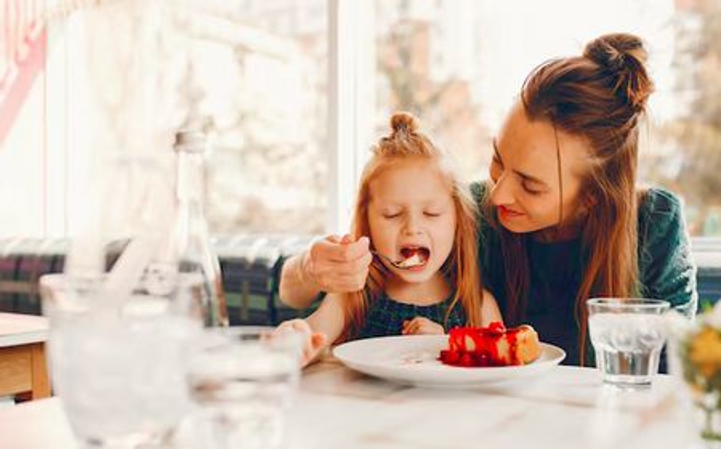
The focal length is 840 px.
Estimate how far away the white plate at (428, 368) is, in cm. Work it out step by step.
Endpoints: (332, 354), (562, 361)
Physical size ~ 30.5 cm
Size in pixels = sqrt((562 - 332)**2 + (361 - 354)**2) = 230 px
Distance from the camera = focal length * physical size / size in pixels = 840 * 30.5 / 230 = 111.4 cm
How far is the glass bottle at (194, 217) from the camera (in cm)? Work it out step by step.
Endpoints: (182, 130), (207, 325)
Physical size ~ 22.3 cm
Size in pixels = sqrt((207 - 182)**2 + (325 - 130)**2) = 197 px
Distance from the camera = focal length * physical size / size in pixels = 840 * 22.3 / 197 = 95.1 cm
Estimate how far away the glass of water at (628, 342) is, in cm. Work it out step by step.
Endpoints: (628, 298), (628, 385)
Physical size ~ 10.8 cm
Size in pixels = 385 - 298 = 87 px
Distance from the camera = focal length * physical size / size in pixels = 840 * 10.8 / 87 = 104.3 cm
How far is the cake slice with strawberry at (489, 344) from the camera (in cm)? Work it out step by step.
Endpoints: (440, 351), (540, 350)
Physical size ~ 13.4 cm
Size in pixels = sqrt((540 - 440)**2 + (351 - 350)**2) = 100 px
Distance from the camera = focal length * physical size / size in pixels = 840 * 13.4 / 100 = 112.6 cm
